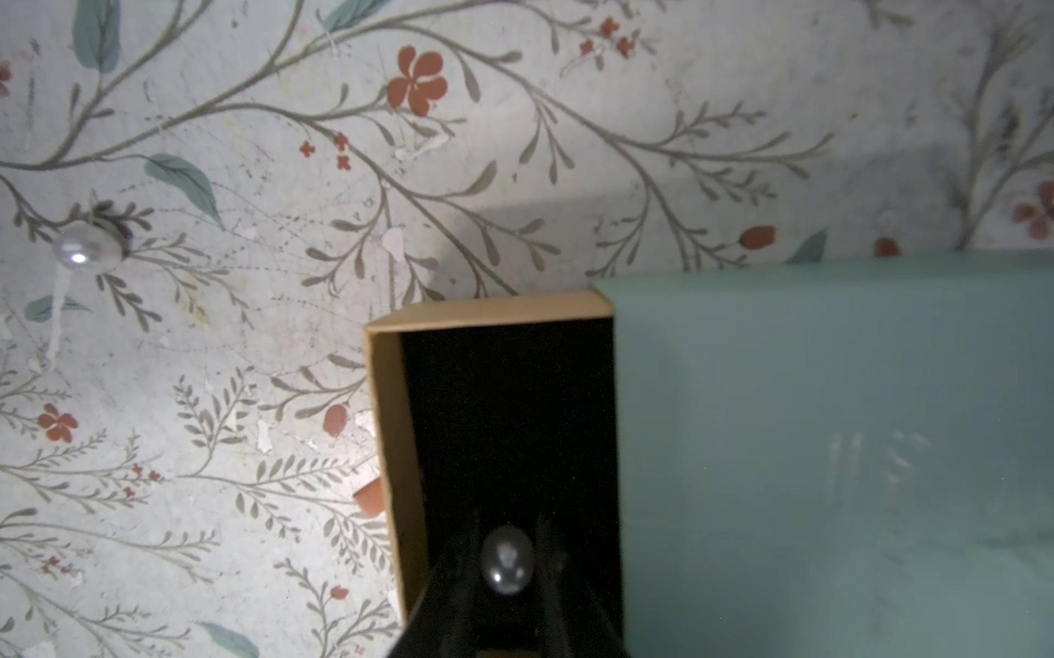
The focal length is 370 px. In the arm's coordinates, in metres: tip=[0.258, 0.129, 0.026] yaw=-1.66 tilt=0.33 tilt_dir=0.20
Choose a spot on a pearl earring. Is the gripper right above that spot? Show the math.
Pearl earring: at (505, 560)
Going straight down, the gripper lands at: (513, 533)
Offset right in the picture ≈ -0.001 m
Offset up in the picture ≈ 0.001 m
Picture right, in the arm's axes = (cos(yaw), sin(yaw)) = (cos(-1.66), sin(-1.66)) = (-0.089, -0.996)
Picture up, in the arm's axes = (-sin(yaw), cos(yaw)) = (0.996, -0.089)
Move = offset right · picture right + offset up · picture up = -0.001 · (-0.089, -0.996) + 0.001 · (0.996, -0.089) = (0.001, 0.001) m
Goal = tip + move = (0.258, 0.129) + (0.001, 0.001) = (0.259, 0.130) m
Distance to move = √(0.001² + 0.001²) = 0.001 m
Lined up (within 0.02 m)? 0.001 < 0.02, so yes
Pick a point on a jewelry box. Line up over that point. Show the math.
Jewelry box: at (827, 426)
Going straight down, the gripper lands at: (513, 533)
Offset right in the picture ≈ 0.058 m
Offset up in the picture ≈ 0.037 m
Picture right, in the arm's axes = (cos(yaw), sin(yaw)) = (cos(-1.66), sin(-1.66)) = (-0.089, -0.996)
Picture up, in the arm's axes = (-sin(yaw), cos(yaw)) = (0.996, -0.089)
Move = offset right · picture right + offset up · picture up = 0.058 · (-0.089, -0.996) + 0.037 · (0.996, -0.089) = (0.032, -0.061) m
Goal = tip + move = (0.258, 0.129) + (0.032, -0.061) = (0.290, 0.068) m
Distance to move = √(0.032² + (-0.061)²) = 0.069 m
Lined up to begin with (within 0.02 m)? 0.069 ≥ 0.02, so no
